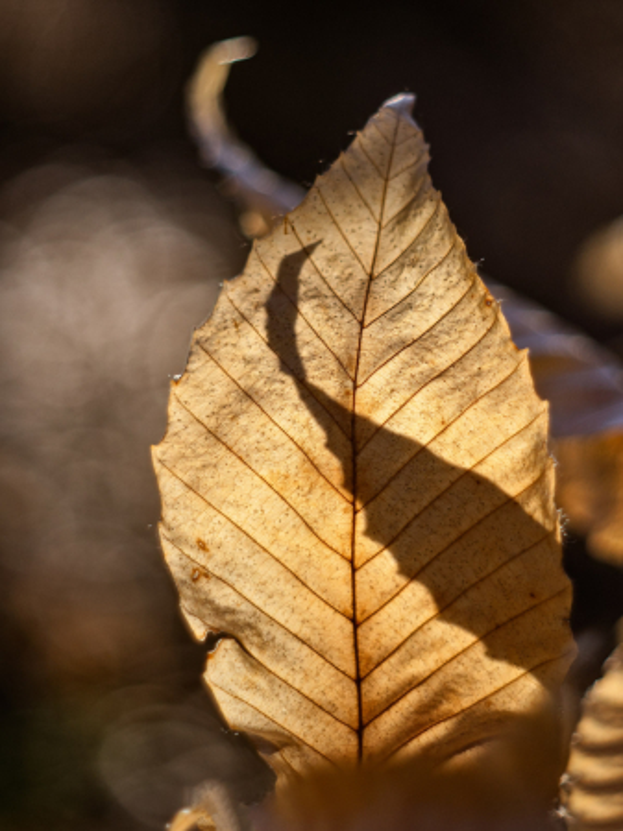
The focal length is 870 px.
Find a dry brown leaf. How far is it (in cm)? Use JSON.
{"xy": [365, 484], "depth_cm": 9.9}
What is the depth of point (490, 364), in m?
0.096
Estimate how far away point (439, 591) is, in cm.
9.9
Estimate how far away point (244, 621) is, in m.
0.101
